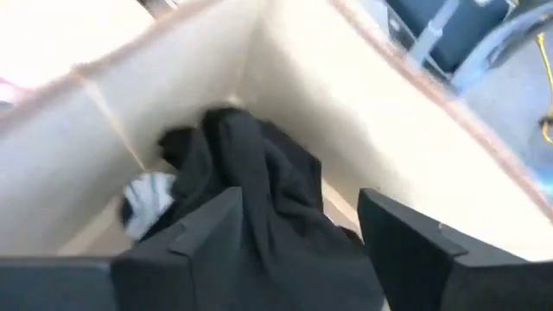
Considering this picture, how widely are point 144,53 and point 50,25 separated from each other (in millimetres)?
282

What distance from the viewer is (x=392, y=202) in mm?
90

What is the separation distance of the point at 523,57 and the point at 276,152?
9.317 feet

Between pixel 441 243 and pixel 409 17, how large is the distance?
3.715 ft

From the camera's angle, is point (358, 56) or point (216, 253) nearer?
point (216, 253)

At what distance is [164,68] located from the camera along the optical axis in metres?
0.172

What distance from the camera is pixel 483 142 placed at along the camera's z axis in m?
0.198

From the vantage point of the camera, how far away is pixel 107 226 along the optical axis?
0.278 metres

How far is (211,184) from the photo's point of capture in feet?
0.545

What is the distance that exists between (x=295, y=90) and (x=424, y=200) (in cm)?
15.7

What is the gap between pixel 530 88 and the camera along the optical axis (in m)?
2.058

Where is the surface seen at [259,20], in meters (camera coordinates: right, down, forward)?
(-0.010, -0.107, 0.220)

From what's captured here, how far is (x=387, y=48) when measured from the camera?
18.9 cm

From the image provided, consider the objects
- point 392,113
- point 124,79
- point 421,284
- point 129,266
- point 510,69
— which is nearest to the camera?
point 129,266

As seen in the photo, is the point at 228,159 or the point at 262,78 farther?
the point at 262,78

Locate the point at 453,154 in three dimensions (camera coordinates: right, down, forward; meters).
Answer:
(0.138, -0.001, 0.212)

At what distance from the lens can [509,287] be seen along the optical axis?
4.7 centimetres

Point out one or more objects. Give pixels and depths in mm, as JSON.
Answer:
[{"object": "black garment", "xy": [258, 164], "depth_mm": 164}]
